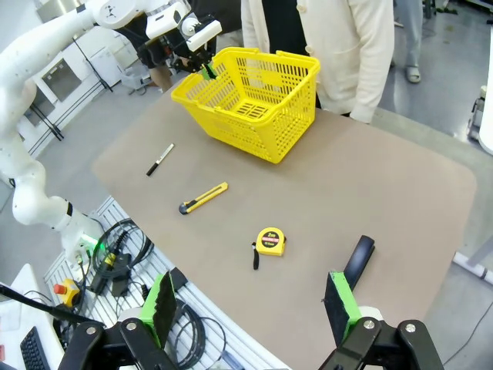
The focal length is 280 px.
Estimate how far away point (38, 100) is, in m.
3.104
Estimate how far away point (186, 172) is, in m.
0.814
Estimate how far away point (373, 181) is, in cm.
60.6
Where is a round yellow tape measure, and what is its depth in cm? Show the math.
Position in the image: (271, 239)
Endpoints: (254, 252), (284, 236)
Size in pixels = √((284 - 254)² + (252 - 236)²) = 34 px
Real size ≈ 7.4 cm
Depth = focal length × real size / size in pixels = 280 × 7.4 / 34 = 60.9 cm
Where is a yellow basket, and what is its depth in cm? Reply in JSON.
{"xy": [257, 108], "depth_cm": 86.9}
